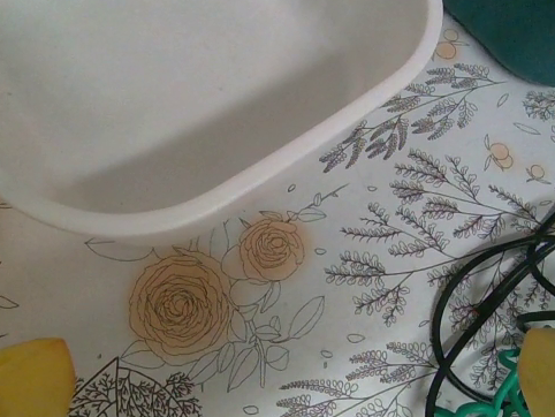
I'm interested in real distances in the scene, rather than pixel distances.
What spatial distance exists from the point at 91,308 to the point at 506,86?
21.9cm

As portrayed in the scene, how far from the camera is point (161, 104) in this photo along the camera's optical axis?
0.647 ft

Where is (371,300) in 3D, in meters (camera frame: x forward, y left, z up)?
(0.183, -0.038, -0.037)

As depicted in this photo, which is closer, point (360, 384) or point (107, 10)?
point (360, 384)

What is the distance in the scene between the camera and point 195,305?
6.88 inches

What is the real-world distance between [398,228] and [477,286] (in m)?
0.04

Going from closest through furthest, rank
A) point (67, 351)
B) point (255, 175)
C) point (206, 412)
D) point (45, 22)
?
point (67, 351) → point (255, 175) → point (206, 412) → point (45, 22)

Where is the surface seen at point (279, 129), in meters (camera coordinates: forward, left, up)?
(0.199, -0.001, 0.035)

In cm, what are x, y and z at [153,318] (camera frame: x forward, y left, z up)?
(17.2, 4.7, -4.1)

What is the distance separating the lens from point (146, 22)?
21.0 cm

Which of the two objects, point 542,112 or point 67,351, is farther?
point 542,112

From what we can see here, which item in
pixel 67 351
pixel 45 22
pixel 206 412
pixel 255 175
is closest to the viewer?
pixel 67 351

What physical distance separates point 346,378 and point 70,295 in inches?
4.28

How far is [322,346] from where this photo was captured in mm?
175

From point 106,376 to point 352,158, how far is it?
0.13 meters

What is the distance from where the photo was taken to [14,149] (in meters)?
0.18

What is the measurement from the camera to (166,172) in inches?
7.37

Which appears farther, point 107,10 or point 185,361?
point 107,10

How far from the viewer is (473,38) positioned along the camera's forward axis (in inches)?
9.13

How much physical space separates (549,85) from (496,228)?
83 mm

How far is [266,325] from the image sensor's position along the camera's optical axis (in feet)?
0.57

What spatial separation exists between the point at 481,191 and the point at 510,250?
29 millimetres

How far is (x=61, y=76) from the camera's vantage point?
0.20 m
